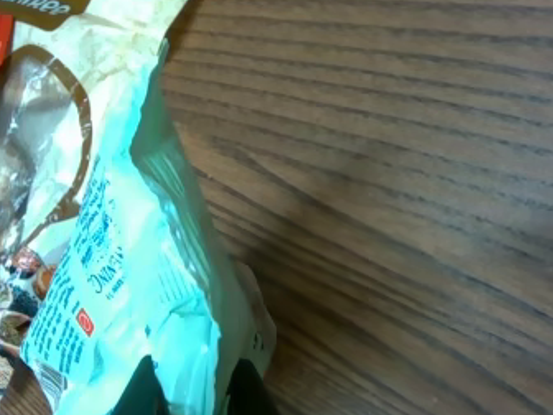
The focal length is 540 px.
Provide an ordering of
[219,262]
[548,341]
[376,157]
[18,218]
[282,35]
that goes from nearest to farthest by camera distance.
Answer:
[219,262], [548,341], [376,157], [282,35], [18,218]

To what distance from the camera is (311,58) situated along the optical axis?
195 mm

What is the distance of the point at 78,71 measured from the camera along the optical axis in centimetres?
21.5

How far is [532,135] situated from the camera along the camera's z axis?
0.163 metres

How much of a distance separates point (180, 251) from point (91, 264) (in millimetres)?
30

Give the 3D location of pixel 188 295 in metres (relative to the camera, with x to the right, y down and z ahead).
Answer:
(-0.015, 0.015, 0.089)

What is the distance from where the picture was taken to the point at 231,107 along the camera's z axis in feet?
0.677

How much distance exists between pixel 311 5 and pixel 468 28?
0.182 feet

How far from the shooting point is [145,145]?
9.9 centimetres

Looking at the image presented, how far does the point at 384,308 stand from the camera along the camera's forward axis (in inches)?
6.84

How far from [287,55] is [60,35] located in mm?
97

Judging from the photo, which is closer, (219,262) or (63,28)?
(219,262)

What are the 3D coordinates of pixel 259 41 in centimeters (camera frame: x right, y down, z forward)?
(-0.7, -6.4, 20.5)

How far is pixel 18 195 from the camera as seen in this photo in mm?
226

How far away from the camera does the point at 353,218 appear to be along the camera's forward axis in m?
0.182

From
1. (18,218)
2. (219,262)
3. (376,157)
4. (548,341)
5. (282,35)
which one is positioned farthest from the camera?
(18,218)

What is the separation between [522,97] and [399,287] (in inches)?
2.62

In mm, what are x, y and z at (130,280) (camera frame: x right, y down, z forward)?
(-28, 14, 98)

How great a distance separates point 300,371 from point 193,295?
0.341 ft

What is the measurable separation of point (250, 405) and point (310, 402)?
0.370 ft

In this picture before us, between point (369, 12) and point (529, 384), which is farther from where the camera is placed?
point (369, 12)

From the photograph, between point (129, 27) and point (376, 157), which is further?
point (129, 27)

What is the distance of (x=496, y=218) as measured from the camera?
164 mm
